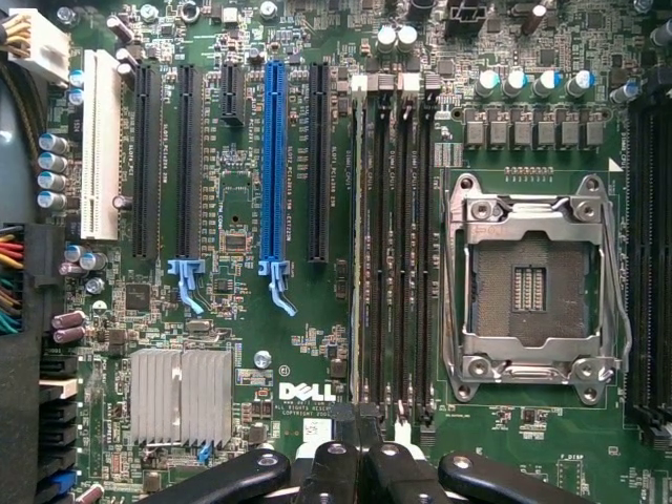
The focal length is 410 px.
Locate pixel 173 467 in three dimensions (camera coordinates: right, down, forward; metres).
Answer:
(-0.078, 0.101, 0.197)

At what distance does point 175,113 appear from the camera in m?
0.199

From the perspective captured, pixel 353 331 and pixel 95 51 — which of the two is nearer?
pixel 353 331

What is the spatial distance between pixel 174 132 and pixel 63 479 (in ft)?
0.570

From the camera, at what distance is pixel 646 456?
0.605ft

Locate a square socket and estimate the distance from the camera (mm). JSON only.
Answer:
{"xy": [528, 279], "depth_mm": 186}

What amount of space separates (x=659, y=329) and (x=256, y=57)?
0.722 ft

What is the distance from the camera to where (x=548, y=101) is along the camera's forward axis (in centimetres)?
18.8

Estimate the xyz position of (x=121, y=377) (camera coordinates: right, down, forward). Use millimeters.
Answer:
(-104, 59, 199)

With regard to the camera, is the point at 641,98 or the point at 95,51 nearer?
the point at 641,98

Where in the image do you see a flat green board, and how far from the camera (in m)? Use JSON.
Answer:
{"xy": [316, 347], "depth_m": 0.194}

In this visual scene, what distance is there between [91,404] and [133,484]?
0.143 ft

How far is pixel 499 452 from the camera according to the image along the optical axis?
0.188 m

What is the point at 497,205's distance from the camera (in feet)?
0.611

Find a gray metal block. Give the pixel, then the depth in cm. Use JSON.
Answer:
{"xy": [180, 393], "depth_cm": 18.9}

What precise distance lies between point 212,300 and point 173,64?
0.116 metres

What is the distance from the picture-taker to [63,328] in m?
0.191

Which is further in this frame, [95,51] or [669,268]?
[95,51]

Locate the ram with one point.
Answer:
(359,264)

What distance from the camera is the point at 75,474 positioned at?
0.199 meters

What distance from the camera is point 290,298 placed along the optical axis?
19.5 centimetres
